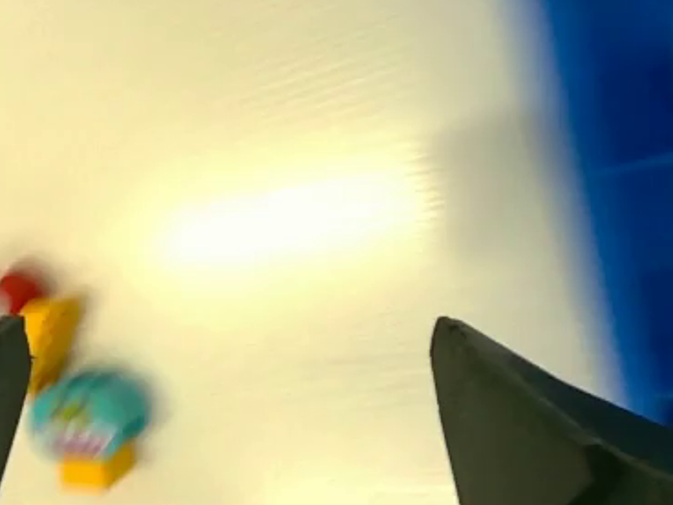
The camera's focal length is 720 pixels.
Which half of the photo could you skip when looking for the part of the bin near (567, 85), left or right? Left
If the gripper moves left in the camera's view, relative to the loose group near (90, 414) is it heading away from it or toward it? Toward it
Suppose the loose group near (90, 414) gets nudged to the left in the picture; would it end up more centred? No
Measuring x from the photo's centre, increasing to the left, is the bin near (567, 85)'s horizontal error positive or negative? Negative
